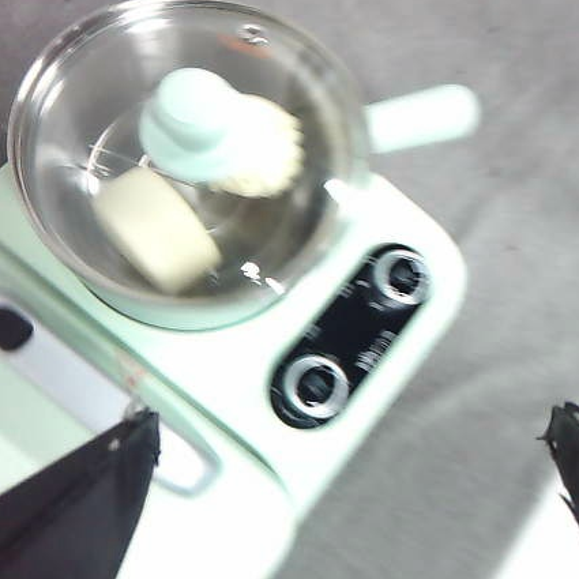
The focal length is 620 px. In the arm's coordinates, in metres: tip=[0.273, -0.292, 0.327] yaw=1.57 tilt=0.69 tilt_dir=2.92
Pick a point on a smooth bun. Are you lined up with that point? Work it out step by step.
Smooth bun: at (158, 229)
Spot straight below the gripper: (283, 458)
Gap right in the picture ≈ -0.067 m
Gap up in the picture ≈ 0.101 m
Picture right, in the arm's axes = (cos(yaw), sin(yaw)) = (cos(1.57), sin(1.57)) = (0.001, 1.000)
Picture up, in the arm's axes = (-sin(yaw), cos(yaw)) = (-1.000, 0.001)
Move = gap right · picture right + gap up · picture up = -0.067 · (0.001, 1.000) + 0.101 · (-1.000, 0.001) = (-0.101, -0.067) m
Goal = tip + move = (0.273, -0.292) + (-0.101, -0.067) = (0.172, -0.359) m
Length of the move = √((-0.101)² + (-0.067)²) = 0.121 m
Lined up (within 0.02 m)? 0.121 ≥ 0.02, so no
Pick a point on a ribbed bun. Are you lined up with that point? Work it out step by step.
Ribbed bun: at (269, 153)
Spot straight below the gripper: (283, 458)
Gap right in the picture ≈ -0.018 m
Gap up in the picture ≈ 0.149 m
Picture right, in the arm's axes = (cos(yaw), sin(yaw)) = (cos(1.57), sin(1.57)) = (0.001, 1.000)
Picture up, in the arm's axes = (-sin(yaw), cos(yaw)) = (-1.000, 0.001)
Move = gap right · picture right + gap up · picture up = -0.018 · (0.001, 1.000) + 0.149 · (-1.000, 0.001) = (-0.149, -0.018) m
Goal = tip + move = (0.273, -0.292) + (-0.149, -0.018) = (0.124, -0.310) m
Length of the move = √((-0.149)² + (-0.018)²) = 0.150 m
Lined up (within 0.02 m)? 0.150 ≥ 0.02, so no
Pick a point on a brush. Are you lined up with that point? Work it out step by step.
Brush: at (185, 154)
Spot straight below the gripper: (283, 458)
Gap right in the picture ≈ -0.053 m
Gap up in the picture ≈ 0.120 m
Picture right, in the arm's axes = (cos(yaw), sin(yaw)) = (cos(1.57), sin(1.57)) = (0.001, 1.000)
Picture up, in the arm's axes = (-sin(yaw), cos(yaw)) = (-1.000, 0.001)
Move = gap right · picture right + gap up · picture up = -0.053 · (0.001, 1.000) + 0.120 · (-1.000, 0.001) = (-0.120, -0.053) m
Goal = tip + move = (0.273, -0.292) + (-0.120, -0.053) = (0.153, -0.345) m
Length of the move = √((-0.120)² + (-0.053)²) = 0.131 m
Lined up (within 0.02 m)? 0.131 ≥ 0.02, so no
